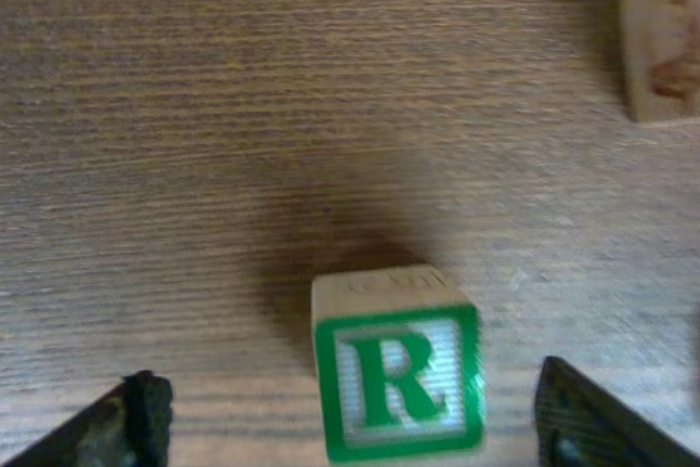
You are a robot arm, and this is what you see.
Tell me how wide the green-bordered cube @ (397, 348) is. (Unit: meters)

About 0.030 m.

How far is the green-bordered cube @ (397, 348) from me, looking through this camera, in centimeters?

About 8.7 cm.

